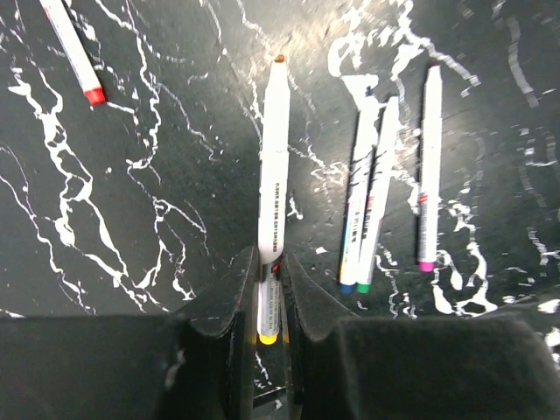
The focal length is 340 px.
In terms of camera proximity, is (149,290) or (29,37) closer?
(29,37)

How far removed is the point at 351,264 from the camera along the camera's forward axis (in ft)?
0.750

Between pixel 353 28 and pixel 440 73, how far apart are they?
58 millimetres

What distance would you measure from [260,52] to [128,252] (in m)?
0.159

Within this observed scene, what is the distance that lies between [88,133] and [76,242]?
3.06 inches

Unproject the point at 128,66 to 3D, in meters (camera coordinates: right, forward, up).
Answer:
(-0.088, 0.205, 0.087)

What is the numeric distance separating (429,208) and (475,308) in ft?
0.301

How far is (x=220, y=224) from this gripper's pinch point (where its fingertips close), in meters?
0.091

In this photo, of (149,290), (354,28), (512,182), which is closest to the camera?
(354,28)

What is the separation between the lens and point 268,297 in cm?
14.5

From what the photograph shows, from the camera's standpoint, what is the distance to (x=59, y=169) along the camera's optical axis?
0.735 feet

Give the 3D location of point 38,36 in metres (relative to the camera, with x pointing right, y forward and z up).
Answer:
(-0.139, 0.201, 0.104)

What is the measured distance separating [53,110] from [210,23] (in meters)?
0.112

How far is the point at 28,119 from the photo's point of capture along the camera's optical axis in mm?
215

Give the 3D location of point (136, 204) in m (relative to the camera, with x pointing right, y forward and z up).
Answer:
(-0.092, 0.230, 0.005)

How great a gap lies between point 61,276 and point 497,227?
0.307m

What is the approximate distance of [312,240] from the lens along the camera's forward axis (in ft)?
0.769

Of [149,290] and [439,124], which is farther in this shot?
[149,290]

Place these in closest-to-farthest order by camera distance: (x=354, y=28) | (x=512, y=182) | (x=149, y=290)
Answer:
(x=354, y=28) → (x=512, y=182) → (x=149, y=290)

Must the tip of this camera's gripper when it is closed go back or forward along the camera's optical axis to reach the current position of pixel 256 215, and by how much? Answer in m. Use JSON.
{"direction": "forward", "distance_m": 0.081}

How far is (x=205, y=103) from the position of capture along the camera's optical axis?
0.210 m

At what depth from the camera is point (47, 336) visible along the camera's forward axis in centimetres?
3.3

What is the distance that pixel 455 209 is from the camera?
22.6cm

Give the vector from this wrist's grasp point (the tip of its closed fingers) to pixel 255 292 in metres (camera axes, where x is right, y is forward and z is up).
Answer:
(-0.005, -0.020, -0.011)

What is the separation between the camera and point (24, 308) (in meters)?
0.256

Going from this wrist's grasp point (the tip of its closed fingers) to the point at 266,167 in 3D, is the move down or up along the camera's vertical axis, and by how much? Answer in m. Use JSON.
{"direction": "up", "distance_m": 0.035}

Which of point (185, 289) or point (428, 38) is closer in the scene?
point (428, 38)
